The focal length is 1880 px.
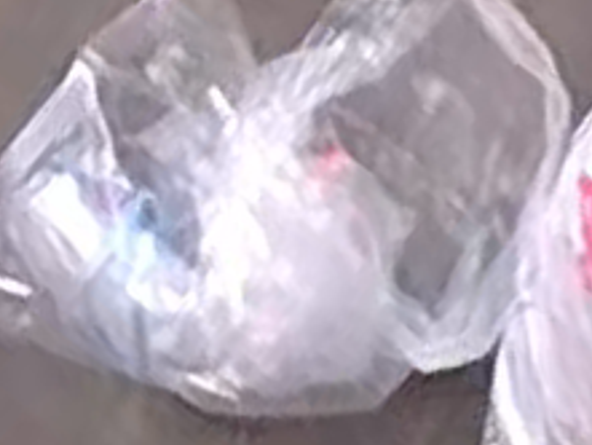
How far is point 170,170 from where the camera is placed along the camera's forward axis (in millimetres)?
1110

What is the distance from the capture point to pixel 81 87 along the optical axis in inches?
44.34

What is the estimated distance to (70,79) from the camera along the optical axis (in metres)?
1.126

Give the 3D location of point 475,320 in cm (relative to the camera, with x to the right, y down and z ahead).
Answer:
(9.5, 5.2, 100.9)

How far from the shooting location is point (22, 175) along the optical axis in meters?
1.114

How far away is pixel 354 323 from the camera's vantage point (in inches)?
41.30

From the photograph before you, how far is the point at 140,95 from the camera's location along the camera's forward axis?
114.8cm

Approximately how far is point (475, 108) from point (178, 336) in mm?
239

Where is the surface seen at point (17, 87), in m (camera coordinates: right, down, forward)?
(-0.183, -0.089, 1.220)

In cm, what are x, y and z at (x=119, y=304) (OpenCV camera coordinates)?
(-10.0, 4.6, 105.8)

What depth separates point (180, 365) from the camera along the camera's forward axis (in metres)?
1.052

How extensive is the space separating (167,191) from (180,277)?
0.205ft

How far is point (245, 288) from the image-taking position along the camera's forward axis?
103.1cm

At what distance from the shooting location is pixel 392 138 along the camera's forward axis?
1.159 meters
